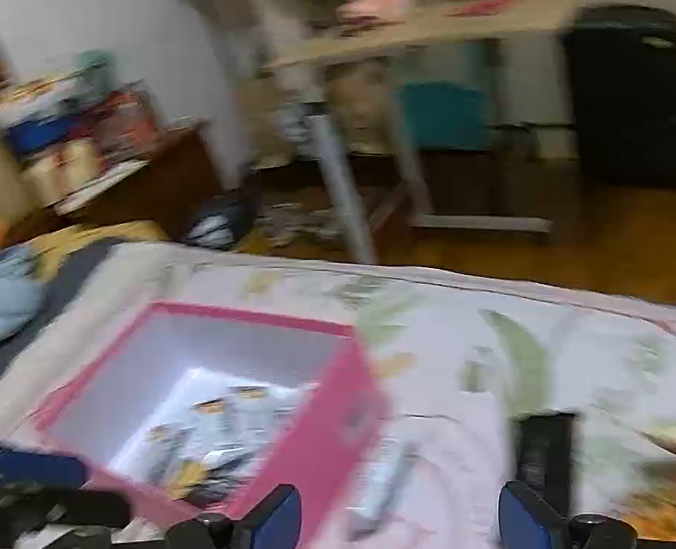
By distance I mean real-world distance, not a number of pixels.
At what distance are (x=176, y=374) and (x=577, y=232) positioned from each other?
1159mm

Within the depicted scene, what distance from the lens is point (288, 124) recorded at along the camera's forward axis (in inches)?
73.46

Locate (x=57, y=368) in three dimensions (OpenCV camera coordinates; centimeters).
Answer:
(-47.8, 13.9, 85.4)

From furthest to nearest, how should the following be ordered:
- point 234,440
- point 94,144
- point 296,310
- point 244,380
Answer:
point 94,144 → point 296,310 → point 244,380 → point 234,440

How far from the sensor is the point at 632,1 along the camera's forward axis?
4.445 feet

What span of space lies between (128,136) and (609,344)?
135.1 cm

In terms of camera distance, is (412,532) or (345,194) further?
(345,194)

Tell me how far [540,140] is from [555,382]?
4.843 ft

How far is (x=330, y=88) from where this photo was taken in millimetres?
1685

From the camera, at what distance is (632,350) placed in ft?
1.565

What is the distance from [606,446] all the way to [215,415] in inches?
15.75

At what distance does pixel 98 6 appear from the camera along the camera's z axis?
61.80 inches

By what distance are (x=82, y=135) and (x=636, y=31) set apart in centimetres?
149.8

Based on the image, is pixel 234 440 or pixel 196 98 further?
pixel 196 98

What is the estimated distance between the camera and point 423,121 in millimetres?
1576

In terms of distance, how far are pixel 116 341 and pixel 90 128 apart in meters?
1.122

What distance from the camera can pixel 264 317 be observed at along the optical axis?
21.17 inches

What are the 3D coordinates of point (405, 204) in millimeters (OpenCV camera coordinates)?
(179, -194, 1519)

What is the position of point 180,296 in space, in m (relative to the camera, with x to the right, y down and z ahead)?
(-0.254, 0.030, 0.885)

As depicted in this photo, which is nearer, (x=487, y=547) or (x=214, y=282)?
(x=487, y=547)

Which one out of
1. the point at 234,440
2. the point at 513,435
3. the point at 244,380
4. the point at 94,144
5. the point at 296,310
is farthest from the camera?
the point at 94,144

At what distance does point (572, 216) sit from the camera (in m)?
1.486

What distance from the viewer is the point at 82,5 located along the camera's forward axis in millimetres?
1520
